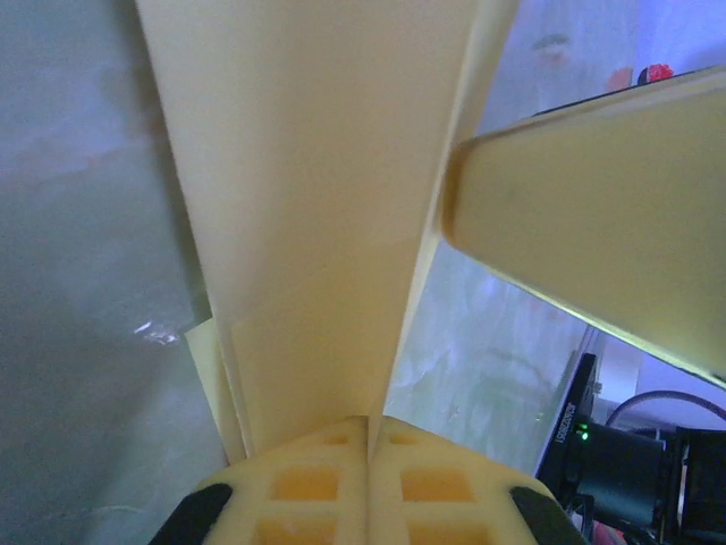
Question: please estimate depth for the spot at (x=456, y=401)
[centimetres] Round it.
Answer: 16 centimeters.

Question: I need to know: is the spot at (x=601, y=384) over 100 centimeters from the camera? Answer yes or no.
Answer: No.

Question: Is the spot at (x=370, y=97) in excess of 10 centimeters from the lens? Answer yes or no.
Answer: No.

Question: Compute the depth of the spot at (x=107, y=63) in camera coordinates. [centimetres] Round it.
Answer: 5 centimeters.

